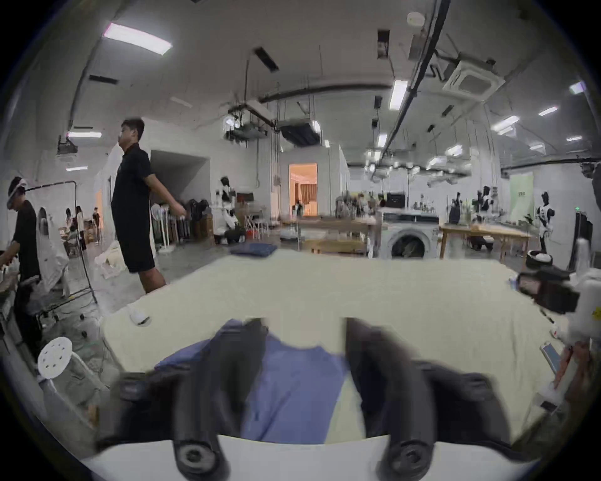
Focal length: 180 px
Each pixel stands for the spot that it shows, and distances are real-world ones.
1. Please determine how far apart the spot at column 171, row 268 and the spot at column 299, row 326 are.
9.6 feet
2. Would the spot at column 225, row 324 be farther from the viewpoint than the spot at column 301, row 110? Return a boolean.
false
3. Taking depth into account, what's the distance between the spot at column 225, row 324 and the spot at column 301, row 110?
28.9 feet
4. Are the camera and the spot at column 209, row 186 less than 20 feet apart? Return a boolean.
true
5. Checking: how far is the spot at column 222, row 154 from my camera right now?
15.9 feet
